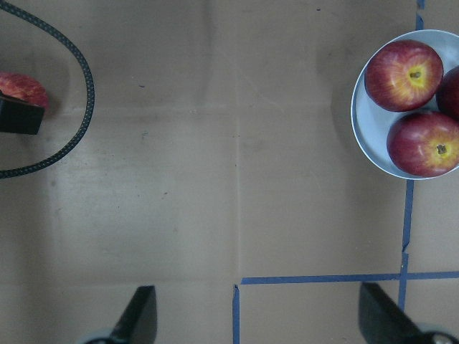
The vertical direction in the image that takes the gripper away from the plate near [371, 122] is down.
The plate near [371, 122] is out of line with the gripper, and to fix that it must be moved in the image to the left.
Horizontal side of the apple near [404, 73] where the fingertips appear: left
